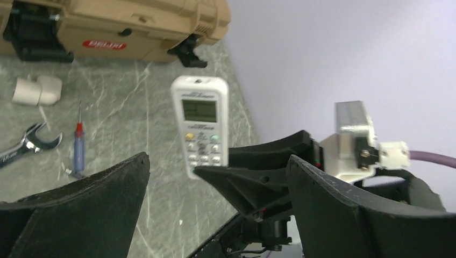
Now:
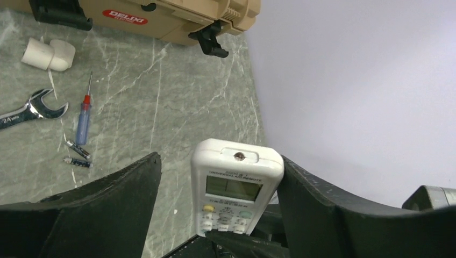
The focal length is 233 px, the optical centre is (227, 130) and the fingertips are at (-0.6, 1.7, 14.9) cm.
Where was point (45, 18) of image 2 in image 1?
[29, 57]
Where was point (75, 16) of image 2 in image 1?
[57, 52]
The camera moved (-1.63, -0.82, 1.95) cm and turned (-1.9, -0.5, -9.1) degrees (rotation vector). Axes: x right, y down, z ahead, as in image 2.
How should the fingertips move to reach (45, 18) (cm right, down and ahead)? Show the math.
Match in image 1: (29, 57)
Lens distortion: small
With the camera's turn undone = (29, 57) rotated by (1.9, 0.5, 9.1) degrees = (45, 18)
Shift in x = 45 - 45 = 0 px, too small to triangulate
Depth by eye: about 24.0 cm
Right of the camera: about -19.0 cm
Down from the camera: about -11.8 cm
Offset = (right, down, depth) - fingertips = (-19.0, -11.8, 24.0) - (-0.6, 1.7, 14.9) = (-18.4, -13.5, 9.1) cm
Between the fingers? no
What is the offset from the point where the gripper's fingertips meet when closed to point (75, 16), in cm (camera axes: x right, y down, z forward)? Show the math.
Match in image 1: (57, 52)
Lens distortion: small
With the camera's turn undone = (57, 52) rotated by (1.9, 0.5, 9.1) degrees = (73, 18)
Shift in x = 73 - 75 = -2 px, too small to triangulate
Depth by eye: about 25.6 cm
Right of the camera: about -16.9 cm
Down from the camera: about -12.7 cm
Offset = (right, down, depth) - fingertips = (-16.9, -12.7, 25.6) - (-0.6, 1.7, 14.9) = (-16.3, -14.4, 10.7) cm
Between the fingers? no
